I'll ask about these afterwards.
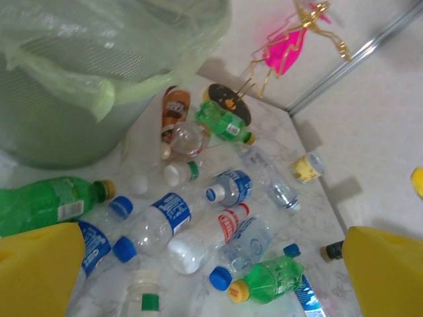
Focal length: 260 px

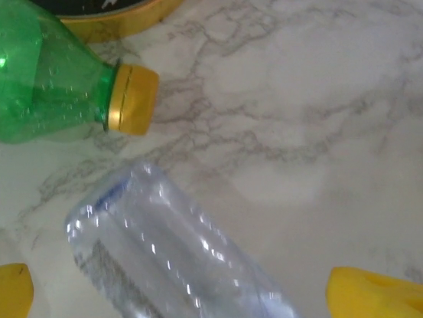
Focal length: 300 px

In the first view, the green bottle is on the right.
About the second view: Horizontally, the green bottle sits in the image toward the left.
